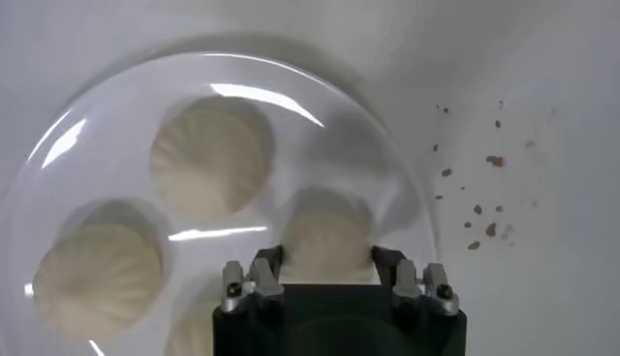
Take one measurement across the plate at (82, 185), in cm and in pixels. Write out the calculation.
True size ≈ 18.1 cm
Opposite edges: (140, 64), (217, 292)
Size in the image = √((217 - 140)² + (292 - 64)²) = 241 px
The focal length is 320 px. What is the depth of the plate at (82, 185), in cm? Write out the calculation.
Distance = focal length × true size / size in the image = 320 × 18.1 / 241 = 24.0 cm
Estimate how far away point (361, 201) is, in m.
0.248
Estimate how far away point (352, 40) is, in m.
0.248
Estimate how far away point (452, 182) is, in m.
0.257
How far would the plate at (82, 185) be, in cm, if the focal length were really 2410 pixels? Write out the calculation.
Distance = focal length × true size / size in the image = 2410 × 18.1 / 241 = 181.0 cm
